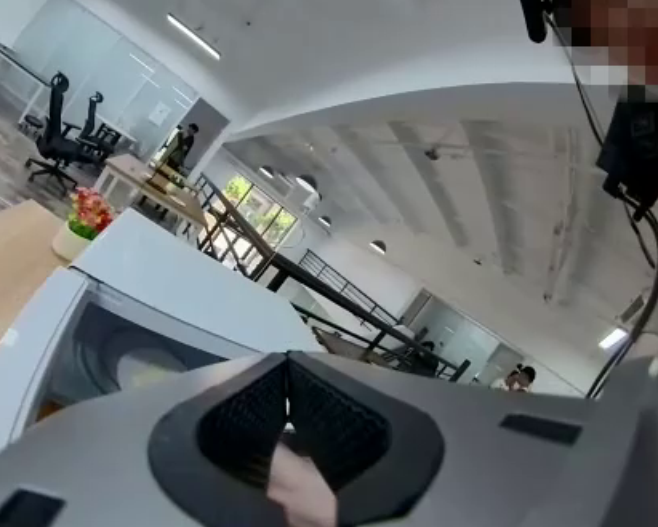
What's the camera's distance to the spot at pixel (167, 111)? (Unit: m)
3.531

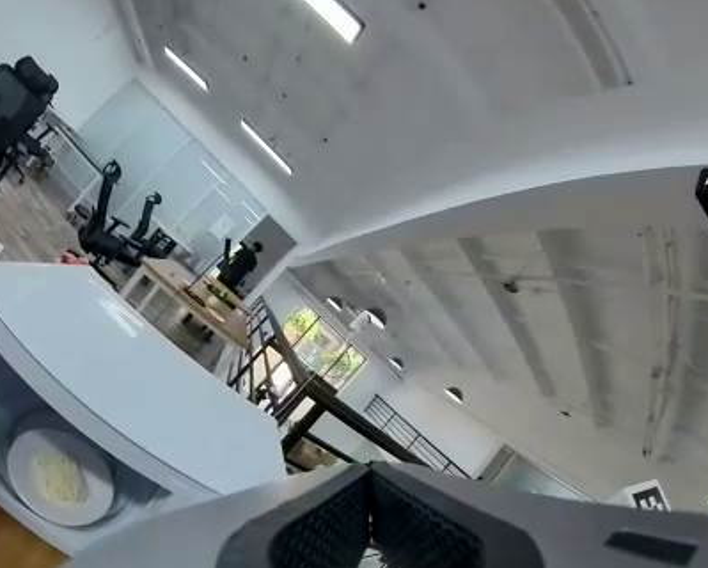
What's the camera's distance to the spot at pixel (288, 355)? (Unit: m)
1.623

